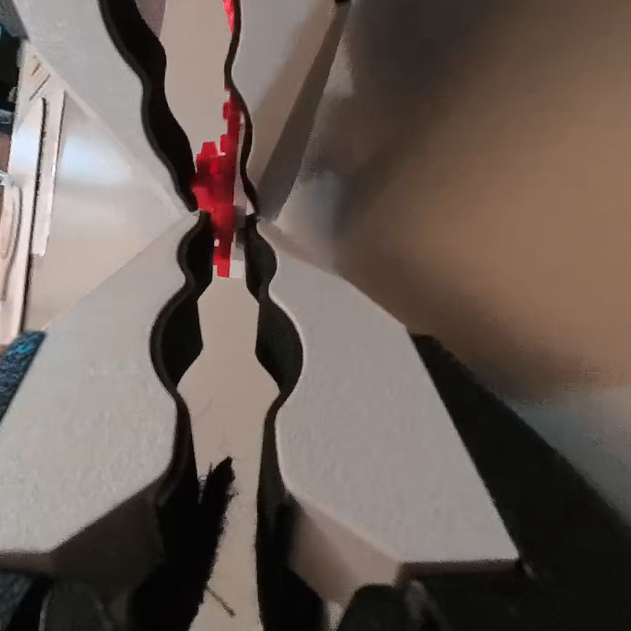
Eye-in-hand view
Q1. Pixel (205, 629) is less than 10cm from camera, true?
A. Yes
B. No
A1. B

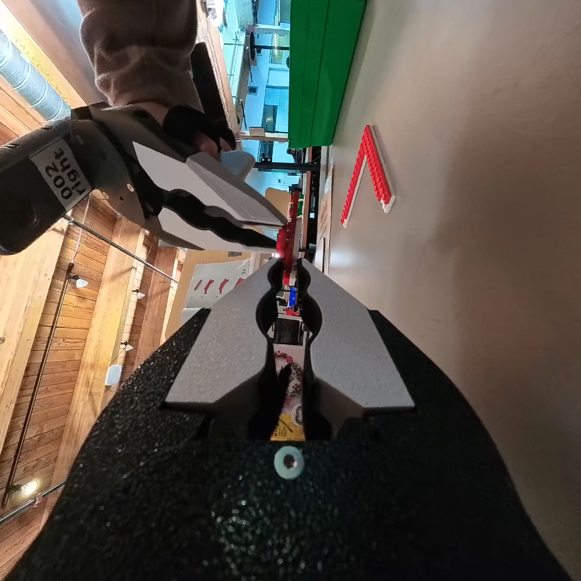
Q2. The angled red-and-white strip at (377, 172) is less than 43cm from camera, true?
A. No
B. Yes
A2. B

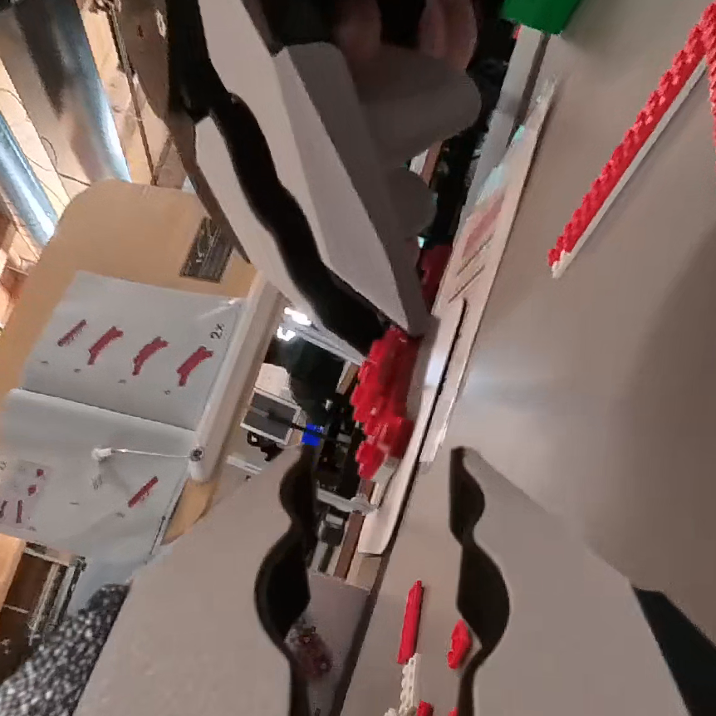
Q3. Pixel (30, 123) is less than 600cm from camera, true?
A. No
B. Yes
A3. B

